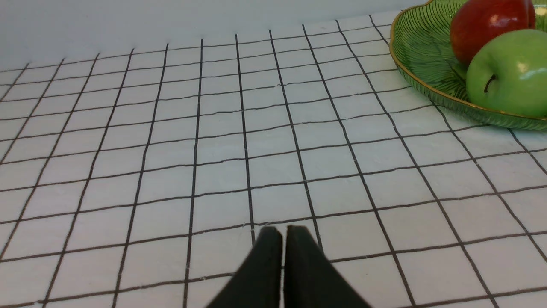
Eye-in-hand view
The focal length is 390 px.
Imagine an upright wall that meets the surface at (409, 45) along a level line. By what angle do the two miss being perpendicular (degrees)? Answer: 43°
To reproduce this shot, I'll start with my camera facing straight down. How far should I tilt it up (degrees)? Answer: 48°
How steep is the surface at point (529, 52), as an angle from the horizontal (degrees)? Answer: 30°
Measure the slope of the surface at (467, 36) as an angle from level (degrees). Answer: 77°
